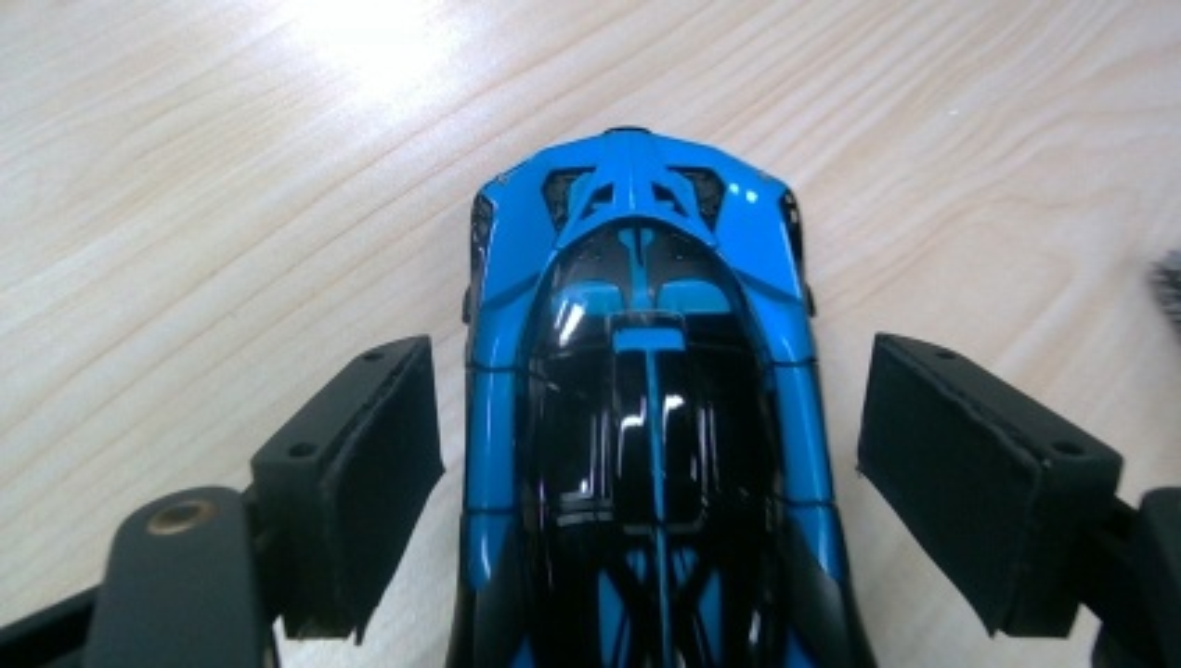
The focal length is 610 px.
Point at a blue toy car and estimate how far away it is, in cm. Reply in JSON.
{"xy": [653, 546], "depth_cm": 8.8}
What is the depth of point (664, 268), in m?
0.11
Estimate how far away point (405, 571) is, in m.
0.12
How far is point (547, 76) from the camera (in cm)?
17.1
